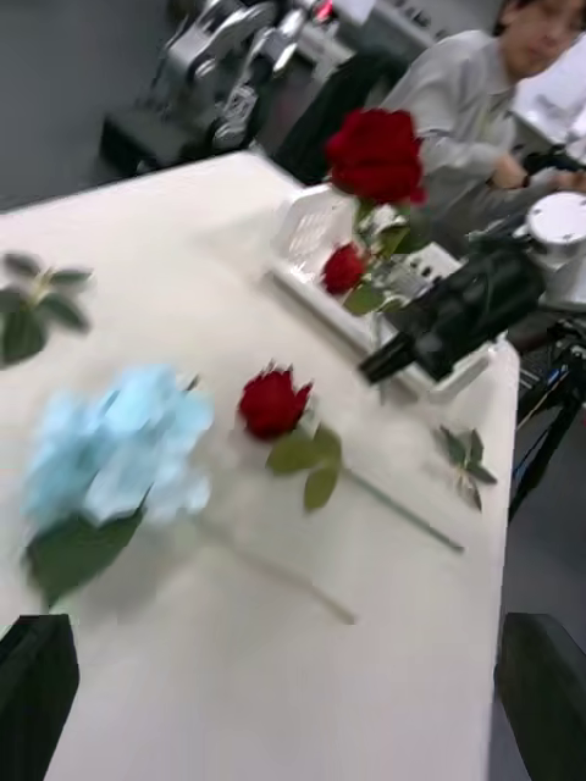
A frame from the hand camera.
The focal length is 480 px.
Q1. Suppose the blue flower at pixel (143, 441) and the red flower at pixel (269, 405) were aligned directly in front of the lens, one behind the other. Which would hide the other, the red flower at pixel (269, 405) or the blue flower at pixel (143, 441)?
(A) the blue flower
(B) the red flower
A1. (A)

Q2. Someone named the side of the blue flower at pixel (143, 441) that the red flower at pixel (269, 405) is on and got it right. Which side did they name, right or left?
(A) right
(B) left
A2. (A)

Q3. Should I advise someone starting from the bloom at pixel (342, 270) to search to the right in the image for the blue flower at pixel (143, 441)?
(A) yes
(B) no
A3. (B)

